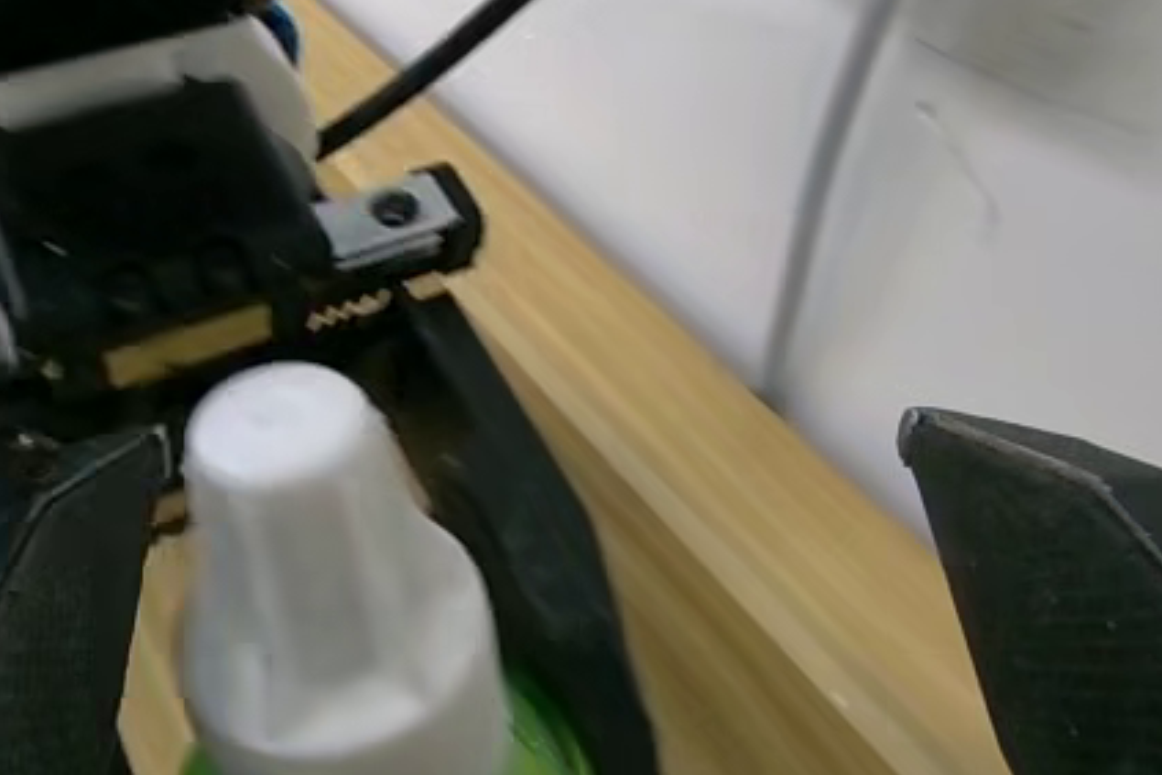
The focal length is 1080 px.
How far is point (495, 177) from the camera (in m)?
0.399
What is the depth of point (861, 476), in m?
0.324
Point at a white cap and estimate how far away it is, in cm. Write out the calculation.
Pixel: (342, 674)
Edge pixels: (184, 644), (485, 596)
Size in pixels = √((485 − 184)² + (644 − 596)²) = 305 px
True size ≈ 2.5 cm
Depth = focal length × true size / size in pixels = 1080 × 2.5 / 305 = 8.9 cm
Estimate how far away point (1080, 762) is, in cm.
7.5
